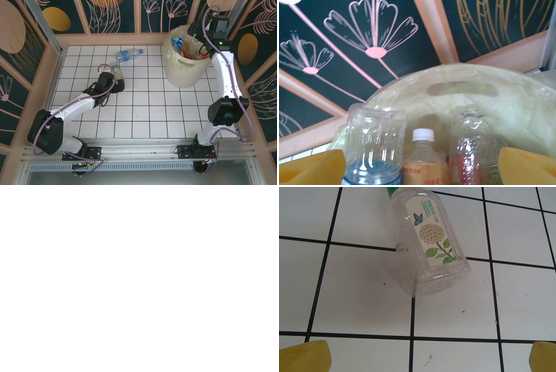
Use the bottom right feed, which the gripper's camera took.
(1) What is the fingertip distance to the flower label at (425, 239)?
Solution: 11.8 centimeters
